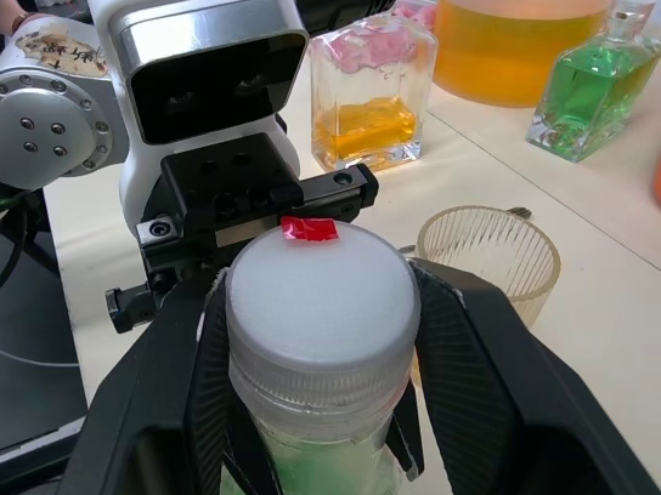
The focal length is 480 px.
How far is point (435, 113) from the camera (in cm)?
52.0
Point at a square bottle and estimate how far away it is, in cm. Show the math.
Location: (373, 95)
Opposite edges: (311, 91), (428, 91)
Size in pixels = 428 - 311 = 117 px
Actual size ≈ 10.2 cm
Depth = focal length · actual size / size in pixels = 480 · 10.2 / 117 = 41.8 cm
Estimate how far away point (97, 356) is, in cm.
31.2
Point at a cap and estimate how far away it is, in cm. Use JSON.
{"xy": [321, 307], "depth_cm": 8.7}
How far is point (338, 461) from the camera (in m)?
0.11
